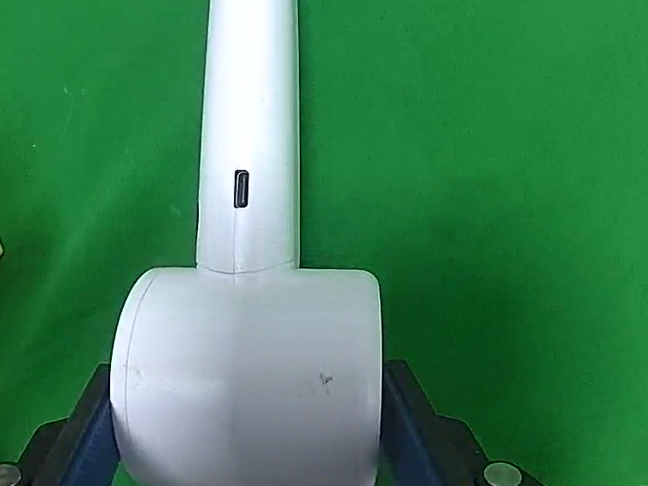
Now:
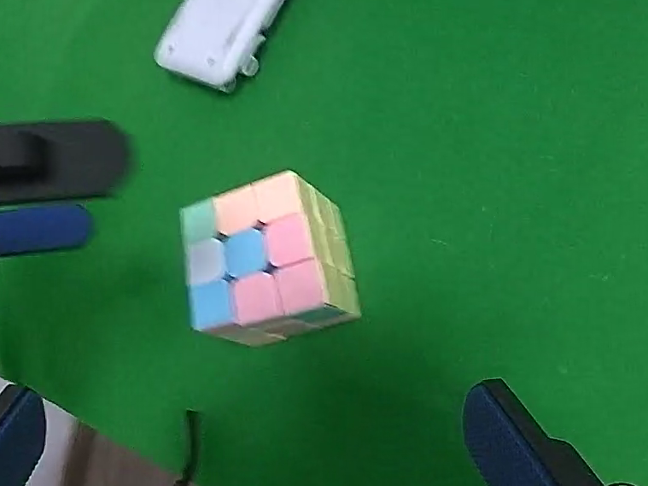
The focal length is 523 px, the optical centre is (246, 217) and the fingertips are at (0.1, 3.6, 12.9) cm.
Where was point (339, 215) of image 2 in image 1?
out of view
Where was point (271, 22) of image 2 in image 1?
out of view
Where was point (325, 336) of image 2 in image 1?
out of view
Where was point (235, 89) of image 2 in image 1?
out of view
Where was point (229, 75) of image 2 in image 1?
out of view
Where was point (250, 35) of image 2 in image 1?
out of view
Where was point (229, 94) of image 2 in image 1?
out of view
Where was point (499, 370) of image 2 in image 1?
[145, 244]
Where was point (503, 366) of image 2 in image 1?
[141, 237]
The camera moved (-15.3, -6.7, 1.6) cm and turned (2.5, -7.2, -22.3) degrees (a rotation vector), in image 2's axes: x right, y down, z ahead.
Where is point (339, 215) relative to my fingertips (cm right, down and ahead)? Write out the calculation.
Match in image 1: out of view, so can't triangulate
Depth by eye: about 26.7 cm
Right of the camera = (x - centre x) * depth / focal length = (339 - 246) * 26.7 / 523 = 4.7 cm
Down from the camera = (y - centre y) * depth / focal length = (215 - 217) * 26.7 / 523 = -0.1 cm
Offset = (right, down, depth) - fingertips = (4.7, -0.1, 26.7) - (0.1, 3.6, 12.9) = (4.6, -3.7, 13.8) cm
Between the fingers? no
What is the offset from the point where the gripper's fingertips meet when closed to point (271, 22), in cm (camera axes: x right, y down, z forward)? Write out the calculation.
Match in image 1: out of view, so can't triangulate
Depth by eye: about 32.3 cm
Right of the camera: about 1.7 cm
Down from the camera: about -12.6 cm
Offset = (right, down, depth) - fingertips = (1.7, -12.6, 32.3) - (0.1, 3.6, 12.9) = (1.6, -16.2, 19.4) cm
Between the fingers? no
